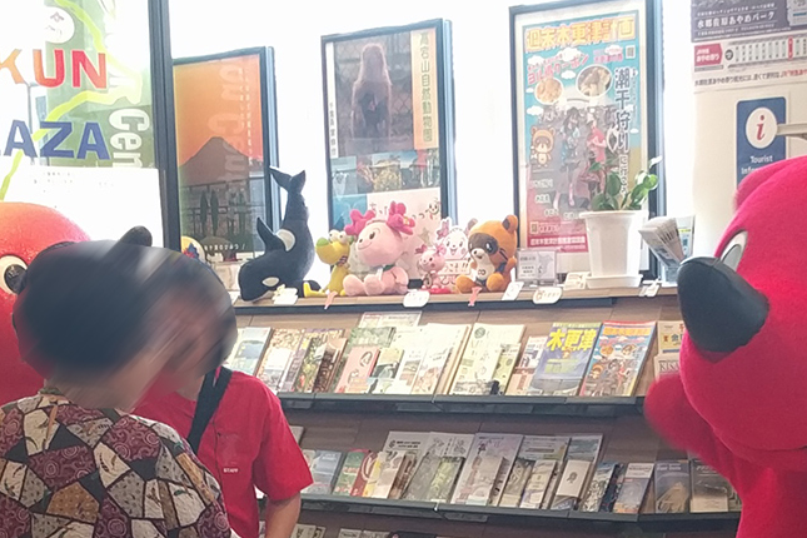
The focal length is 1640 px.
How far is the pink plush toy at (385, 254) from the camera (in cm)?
626.2
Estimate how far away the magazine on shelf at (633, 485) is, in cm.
535.2
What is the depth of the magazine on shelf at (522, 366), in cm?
564.1
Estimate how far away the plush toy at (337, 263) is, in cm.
641.8
